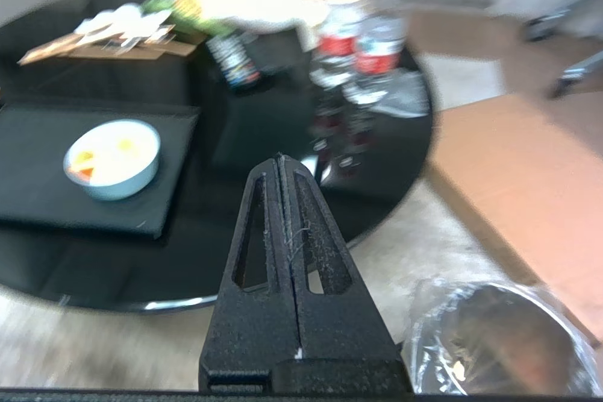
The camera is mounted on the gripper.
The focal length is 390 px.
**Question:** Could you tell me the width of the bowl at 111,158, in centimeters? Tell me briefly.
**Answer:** The bowl at 111,158: about 13.2cm.

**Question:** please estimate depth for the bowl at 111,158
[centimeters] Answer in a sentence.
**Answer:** It's roughly 56.4cm from the lens.

